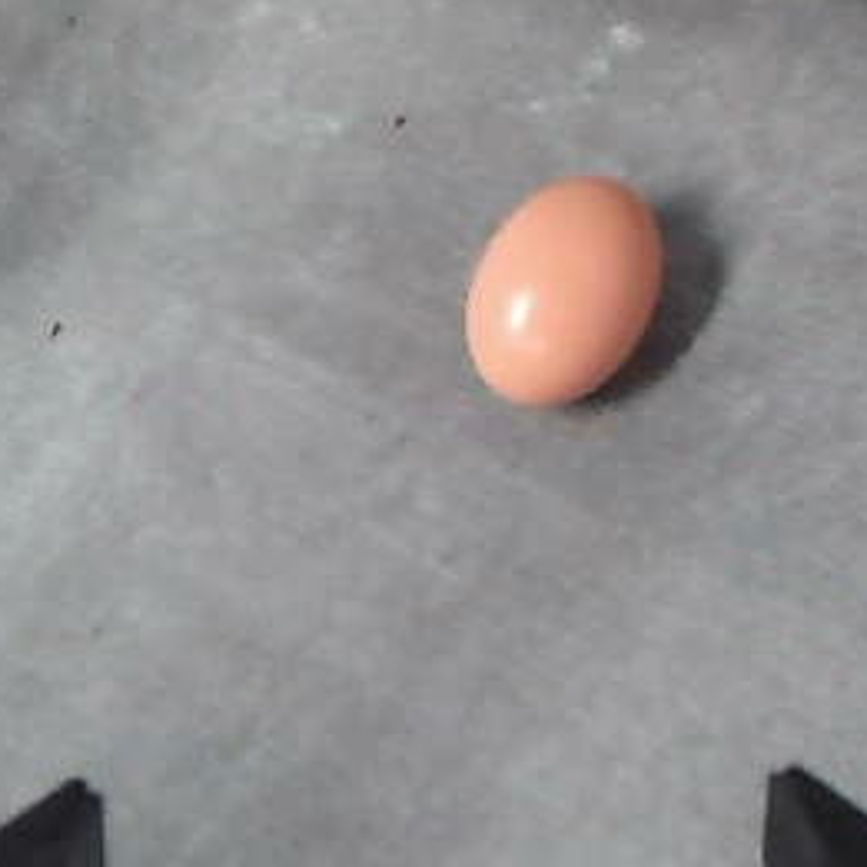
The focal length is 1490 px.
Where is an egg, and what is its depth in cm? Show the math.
Location: (563, 290)
Endpoints: (511, 400), (621, 181)
Span in the image = √((621 - 511)² + (400 - 181)²) = 245 px
Actual span ≈ 5.9 cm
Distance from the camera = focal length × actual span / span in the image = 1490 × 5.9 / 245 = 35.9 cm
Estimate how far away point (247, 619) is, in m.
0.385
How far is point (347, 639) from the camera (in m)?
0.371
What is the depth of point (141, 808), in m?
0.375
